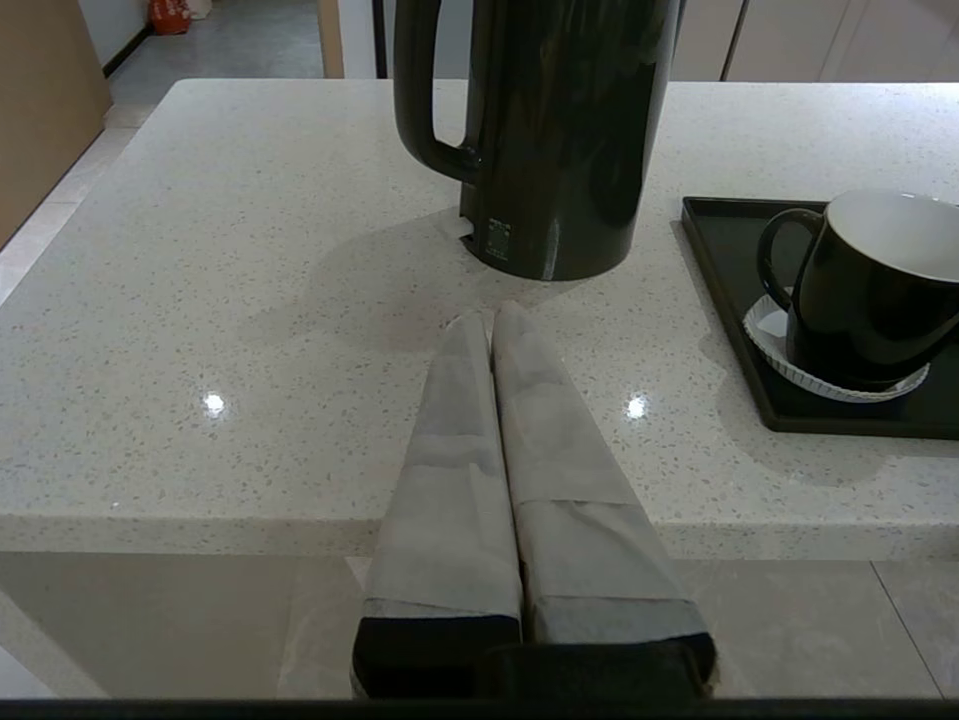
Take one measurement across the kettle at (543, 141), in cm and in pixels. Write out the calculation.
True span ≈ 17.2 cm
Edge pixels: (400, 141), (654, 141)
Span in the image = 654 − 400 = 254 px
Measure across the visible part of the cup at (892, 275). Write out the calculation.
True span ≈ 10.7 cm
Edge pixels: (864, 190), (924, 367)
Span in the image = √((924 − 864)² + (367 − 190)²) = 187 px
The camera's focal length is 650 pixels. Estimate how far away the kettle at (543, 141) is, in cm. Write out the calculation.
Distance = focal length × true span ÷ span in the image = 650 × 17.2 ÷ 254 = 44.0 cm
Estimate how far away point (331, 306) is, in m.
0.46
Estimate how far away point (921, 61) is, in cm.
163.5
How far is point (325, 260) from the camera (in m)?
0.50
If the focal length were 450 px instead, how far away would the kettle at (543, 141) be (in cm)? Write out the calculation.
Distance = focal length × true span ÷ span in the image = 450 × 17.2 ÷ 254 = 30.5 cm
